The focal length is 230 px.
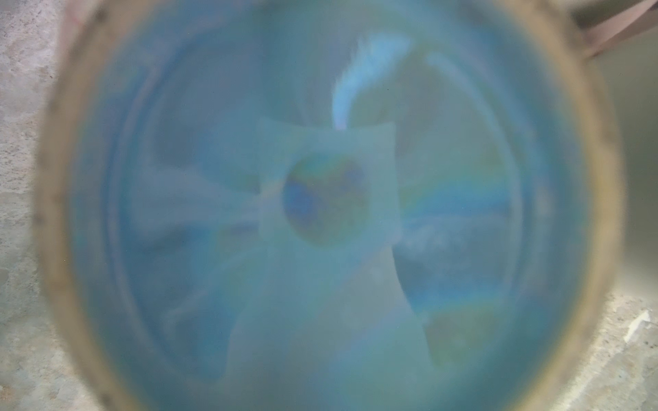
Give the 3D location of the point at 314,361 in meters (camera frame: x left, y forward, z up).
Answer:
(0.003, 0.076, -0.046)

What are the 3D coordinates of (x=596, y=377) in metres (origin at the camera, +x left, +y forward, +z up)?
(-0.169, 0.143, -0.096)

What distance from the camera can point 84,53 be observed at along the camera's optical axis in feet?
0.475

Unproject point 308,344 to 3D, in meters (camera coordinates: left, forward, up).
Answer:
(0.009, 0.139, -0.075)

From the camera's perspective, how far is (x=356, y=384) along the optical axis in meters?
0.138

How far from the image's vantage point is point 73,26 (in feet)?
0.469

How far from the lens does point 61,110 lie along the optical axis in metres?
0.145

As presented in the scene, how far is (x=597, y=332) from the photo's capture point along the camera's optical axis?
0.144 m

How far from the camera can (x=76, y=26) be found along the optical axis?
14.3 centimetres

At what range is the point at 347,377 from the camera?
138mm

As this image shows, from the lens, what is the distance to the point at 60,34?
144mm

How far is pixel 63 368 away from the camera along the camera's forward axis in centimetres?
15.5
